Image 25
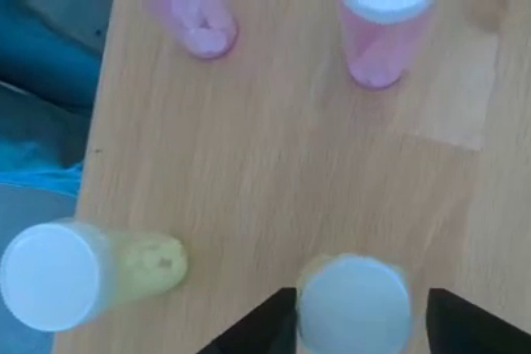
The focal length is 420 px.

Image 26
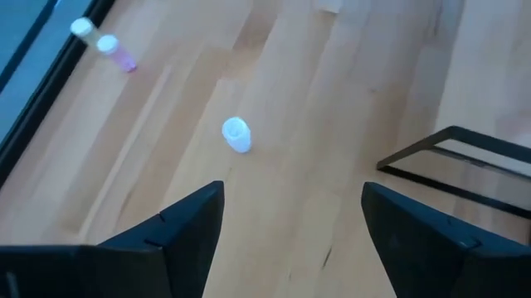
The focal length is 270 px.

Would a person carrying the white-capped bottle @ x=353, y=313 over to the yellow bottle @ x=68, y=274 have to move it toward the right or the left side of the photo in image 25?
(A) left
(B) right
A

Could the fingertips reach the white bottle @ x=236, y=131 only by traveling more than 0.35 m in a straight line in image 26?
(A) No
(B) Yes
A

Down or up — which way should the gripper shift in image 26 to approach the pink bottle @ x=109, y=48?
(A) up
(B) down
A

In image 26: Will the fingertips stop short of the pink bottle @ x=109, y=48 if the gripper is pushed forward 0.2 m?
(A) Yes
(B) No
A

